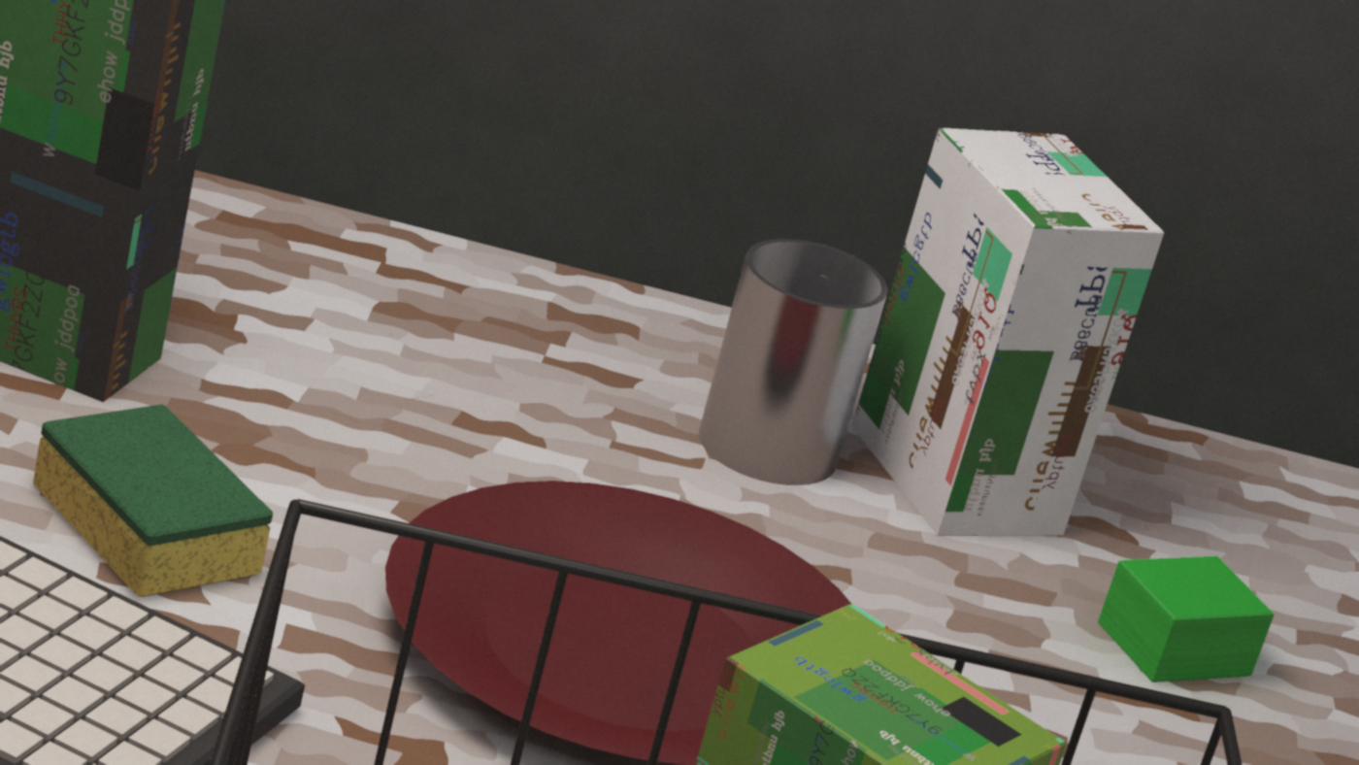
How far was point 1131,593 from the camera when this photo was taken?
1.413 metres

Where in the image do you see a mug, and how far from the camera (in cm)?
(791, 361), 145.2 cm

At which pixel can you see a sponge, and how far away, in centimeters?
(151, 499), 128.4 centimeters

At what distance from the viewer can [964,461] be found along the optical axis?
1.455 metres

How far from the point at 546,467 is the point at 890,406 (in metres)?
0.175

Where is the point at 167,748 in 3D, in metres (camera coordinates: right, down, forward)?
(-0.185, 0.132, 1.163)

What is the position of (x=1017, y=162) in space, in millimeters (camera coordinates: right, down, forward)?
(153, -99, 1461)

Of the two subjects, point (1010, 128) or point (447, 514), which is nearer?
point (447, 514)

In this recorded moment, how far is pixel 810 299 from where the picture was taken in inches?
59.35

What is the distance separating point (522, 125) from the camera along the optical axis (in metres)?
1.790

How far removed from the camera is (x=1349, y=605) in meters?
1.507

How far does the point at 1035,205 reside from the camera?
1421 millimetres

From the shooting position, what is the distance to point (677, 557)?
1.382 m

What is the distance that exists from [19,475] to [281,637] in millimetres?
145

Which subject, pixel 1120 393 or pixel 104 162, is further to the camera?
pixel 1120 393

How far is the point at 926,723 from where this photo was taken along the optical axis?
100.8 cm

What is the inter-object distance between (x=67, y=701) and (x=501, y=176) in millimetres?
682

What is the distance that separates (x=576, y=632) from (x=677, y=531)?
91 mm

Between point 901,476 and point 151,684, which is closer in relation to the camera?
point 151,684
